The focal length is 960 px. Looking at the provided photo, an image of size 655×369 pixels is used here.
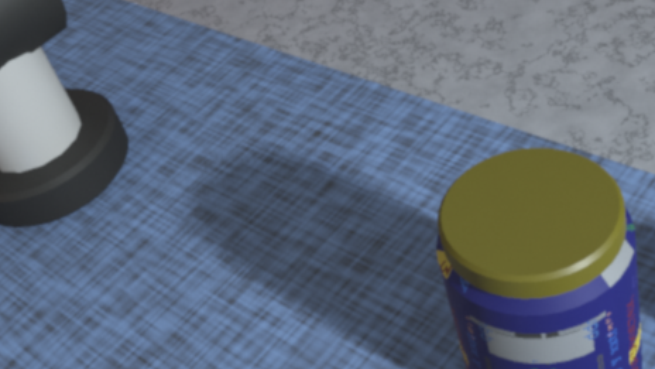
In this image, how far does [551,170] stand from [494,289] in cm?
6.7

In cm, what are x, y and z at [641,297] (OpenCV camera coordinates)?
(17.3, 6.2, 53.3)

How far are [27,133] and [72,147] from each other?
0.037 metres

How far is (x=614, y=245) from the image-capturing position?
0.412 meters

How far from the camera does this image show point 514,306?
0.418 m

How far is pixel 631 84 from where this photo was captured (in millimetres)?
1871

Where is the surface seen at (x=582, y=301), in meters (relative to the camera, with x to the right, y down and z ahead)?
(0.109, 0.050, 0.413)

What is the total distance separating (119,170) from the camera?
0.724 m

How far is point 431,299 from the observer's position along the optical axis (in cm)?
56.9

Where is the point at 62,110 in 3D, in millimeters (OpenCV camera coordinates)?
(-195, -54, 700)

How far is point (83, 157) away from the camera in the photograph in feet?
2.280

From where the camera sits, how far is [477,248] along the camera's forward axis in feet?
1.387

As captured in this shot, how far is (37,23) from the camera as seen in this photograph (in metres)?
0.645

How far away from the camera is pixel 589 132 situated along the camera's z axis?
1806 mm
